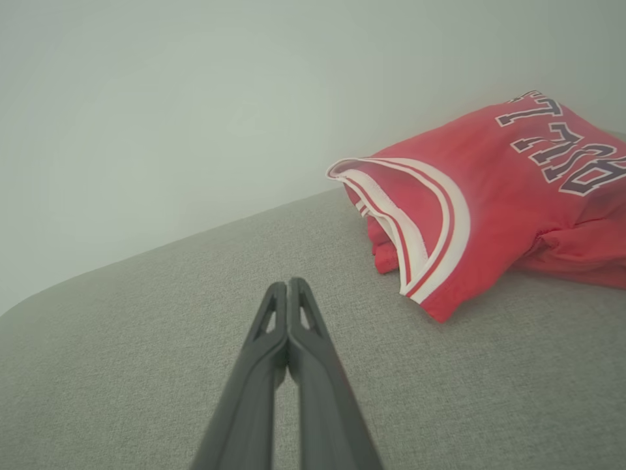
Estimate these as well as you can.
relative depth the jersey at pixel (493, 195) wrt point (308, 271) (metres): -0.064
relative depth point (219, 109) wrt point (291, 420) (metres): 0.435
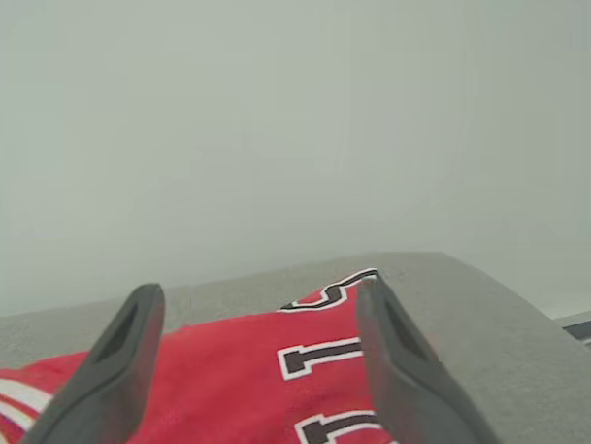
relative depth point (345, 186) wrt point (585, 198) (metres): -0.096
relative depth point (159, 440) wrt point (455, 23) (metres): -0.370
